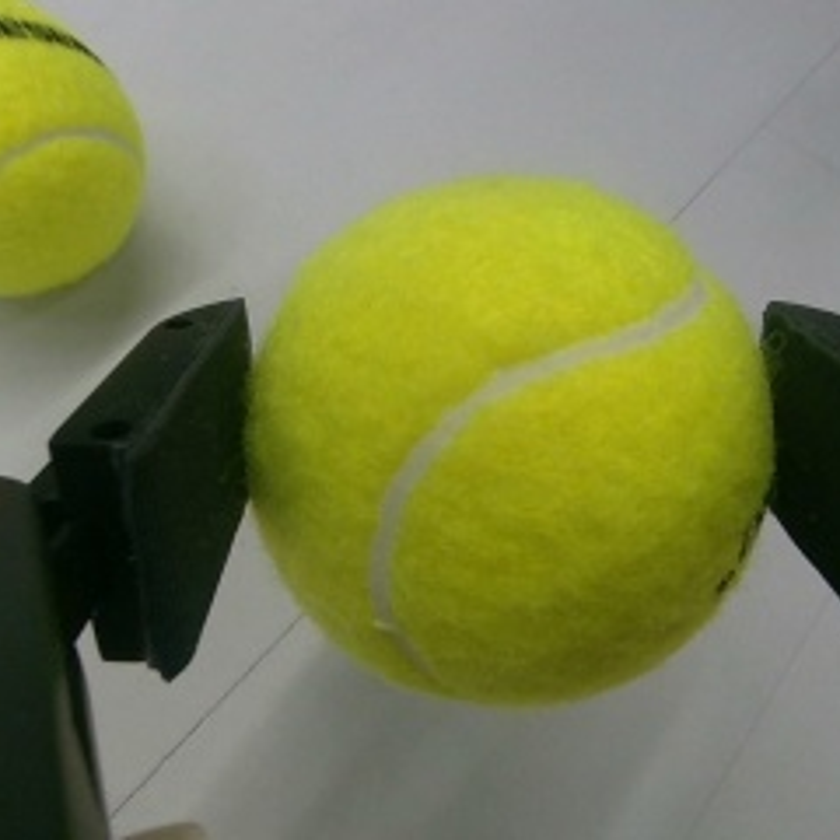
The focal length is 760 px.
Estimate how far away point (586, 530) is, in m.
0.079
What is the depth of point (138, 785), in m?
0.148
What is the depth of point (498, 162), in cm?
23.3
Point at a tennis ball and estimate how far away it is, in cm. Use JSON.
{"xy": [512, 435], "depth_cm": 7.8}
